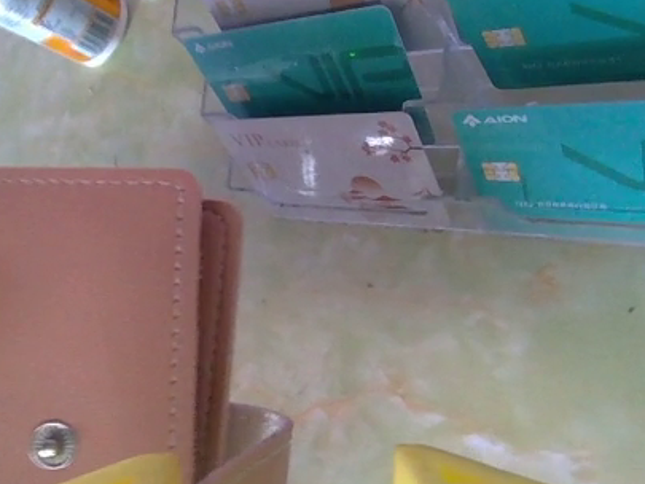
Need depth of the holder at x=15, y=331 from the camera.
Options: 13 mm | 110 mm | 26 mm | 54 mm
110 mm

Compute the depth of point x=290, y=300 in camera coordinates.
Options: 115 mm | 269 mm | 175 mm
269 mm

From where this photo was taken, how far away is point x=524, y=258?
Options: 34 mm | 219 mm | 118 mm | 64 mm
219 mm

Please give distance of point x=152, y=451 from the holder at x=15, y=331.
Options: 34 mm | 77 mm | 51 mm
34 mm

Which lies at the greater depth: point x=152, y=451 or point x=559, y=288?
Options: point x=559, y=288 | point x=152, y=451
point x=559, y=288

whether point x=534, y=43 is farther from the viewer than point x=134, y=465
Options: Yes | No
Yes

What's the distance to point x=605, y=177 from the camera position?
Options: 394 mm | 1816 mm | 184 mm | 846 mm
184 mm

